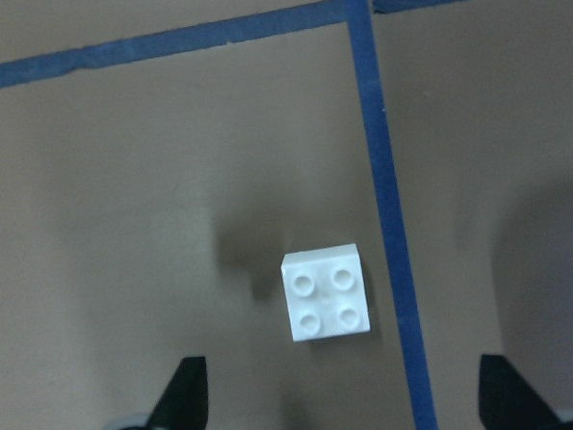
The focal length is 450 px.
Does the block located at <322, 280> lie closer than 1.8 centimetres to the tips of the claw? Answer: nope
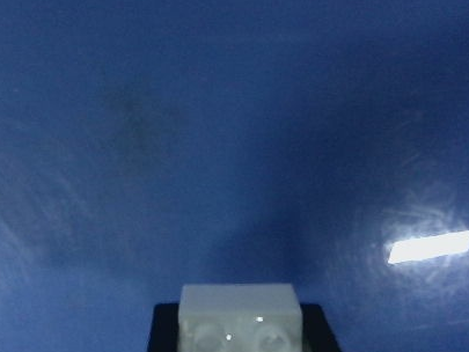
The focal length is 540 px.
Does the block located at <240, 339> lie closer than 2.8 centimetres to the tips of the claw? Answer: yep
